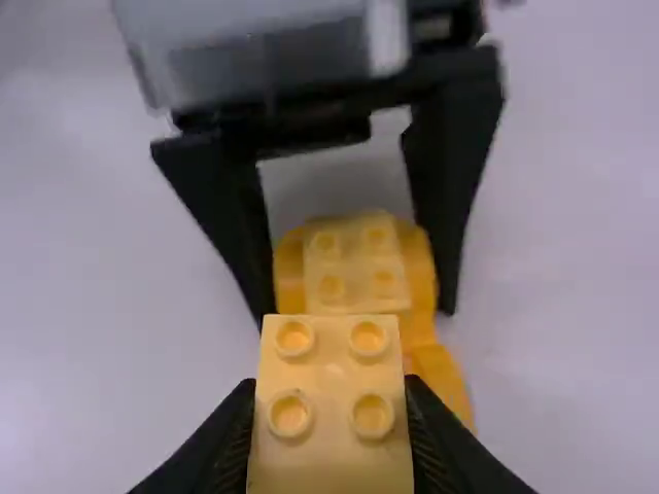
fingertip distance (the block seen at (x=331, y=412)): 0.5 in
